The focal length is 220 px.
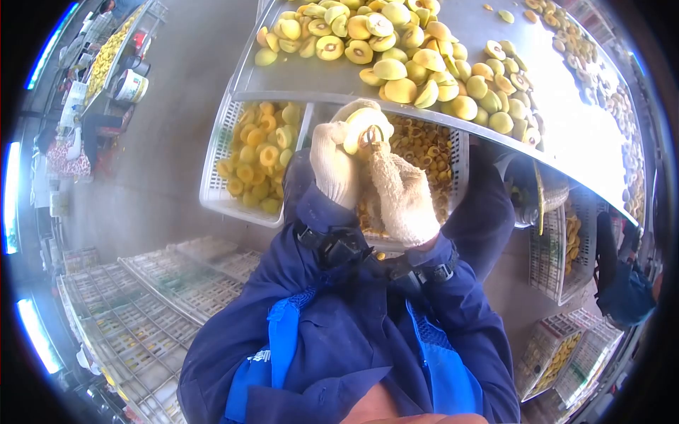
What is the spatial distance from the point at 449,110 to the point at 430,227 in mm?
310

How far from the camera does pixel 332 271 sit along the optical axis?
458 mm

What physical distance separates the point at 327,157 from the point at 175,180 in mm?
1316

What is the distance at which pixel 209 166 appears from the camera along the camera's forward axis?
67.7cm

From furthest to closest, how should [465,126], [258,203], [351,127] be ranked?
1. [258,203]
2. [465,126]
3. [351,127]

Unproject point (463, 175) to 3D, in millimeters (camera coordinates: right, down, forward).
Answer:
(361, -97, 553)

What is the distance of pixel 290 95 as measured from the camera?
439 millimetres

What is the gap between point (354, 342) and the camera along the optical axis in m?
0.229

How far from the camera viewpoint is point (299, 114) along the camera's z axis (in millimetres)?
681

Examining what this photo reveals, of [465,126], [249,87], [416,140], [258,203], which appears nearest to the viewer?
[465,126]

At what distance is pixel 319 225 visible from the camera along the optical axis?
0.972 feet

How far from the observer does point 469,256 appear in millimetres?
417

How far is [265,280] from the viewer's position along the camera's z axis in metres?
0.324

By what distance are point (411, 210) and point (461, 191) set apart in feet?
1.352

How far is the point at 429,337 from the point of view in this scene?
241mm

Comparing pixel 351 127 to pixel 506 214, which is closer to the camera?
pixel 351 127

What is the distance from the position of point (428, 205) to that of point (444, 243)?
5.7 cm

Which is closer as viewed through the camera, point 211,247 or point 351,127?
point 351,127

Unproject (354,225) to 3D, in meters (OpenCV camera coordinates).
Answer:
(0.024, 0.025, 0.326)

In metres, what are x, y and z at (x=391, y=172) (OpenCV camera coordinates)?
(0.063, -0.043, 0.250)

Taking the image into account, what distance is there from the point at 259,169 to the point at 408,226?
2.037 feet

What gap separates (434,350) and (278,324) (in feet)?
0.646

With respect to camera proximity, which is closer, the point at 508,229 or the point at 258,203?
the point at 508,229
